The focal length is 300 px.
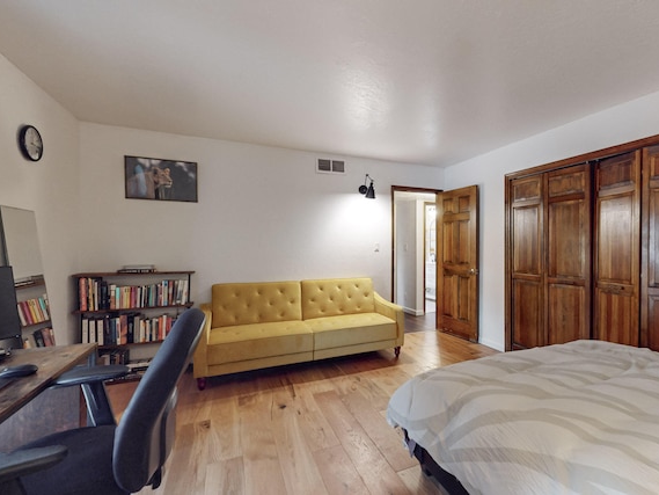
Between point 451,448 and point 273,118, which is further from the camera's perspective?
point 273,118

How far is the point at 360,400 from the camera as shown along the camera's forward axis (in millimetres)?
2438

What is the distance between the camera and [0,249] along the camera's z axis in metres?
1.96

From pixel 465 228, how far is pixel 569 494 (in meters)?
3.49

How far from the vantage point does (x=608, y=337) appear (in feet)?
8.15

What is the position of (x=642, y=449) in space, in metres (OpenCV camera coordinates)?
(0.98, 0.63, 0.88)

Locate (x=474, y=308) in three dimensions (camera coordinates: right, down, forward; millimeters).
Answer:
(1930, 815, 3839)

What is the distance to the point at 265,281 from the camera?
3579mm

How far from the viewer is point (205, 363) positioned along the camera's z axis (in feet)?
8.67

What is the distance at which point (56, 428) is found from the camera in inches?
65.3

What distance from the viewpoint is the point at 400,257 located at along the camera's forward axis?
584 cm

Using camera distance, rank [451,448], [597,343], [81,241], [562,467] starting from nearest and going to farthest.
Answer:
[562,467] < [451,448] < [597,343] < [81,241]

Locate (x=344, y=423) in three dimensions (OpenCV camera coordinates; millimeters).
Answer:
(113, 1266, 2120)

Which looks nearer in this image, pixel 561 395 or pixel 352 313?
pixel 561 395

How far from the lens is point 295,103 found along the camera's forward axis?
8.20 ft

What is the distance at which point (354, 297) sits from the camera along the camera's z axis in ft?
12.2

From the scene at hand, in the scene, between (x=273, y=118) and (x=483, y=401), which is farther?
(x=273, y=118)

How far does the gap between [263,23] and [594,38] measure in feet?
6.23

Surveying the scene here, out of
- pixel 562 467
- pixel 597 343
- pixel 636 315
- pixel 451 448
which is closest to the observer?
pixel 562 467

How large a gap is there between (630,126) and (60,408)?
446cm

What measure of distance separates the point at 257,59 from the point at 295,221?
199cm

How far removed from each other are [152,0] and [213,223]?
2168 millimetres

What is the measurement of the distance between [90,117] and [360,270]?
3277 millimetres
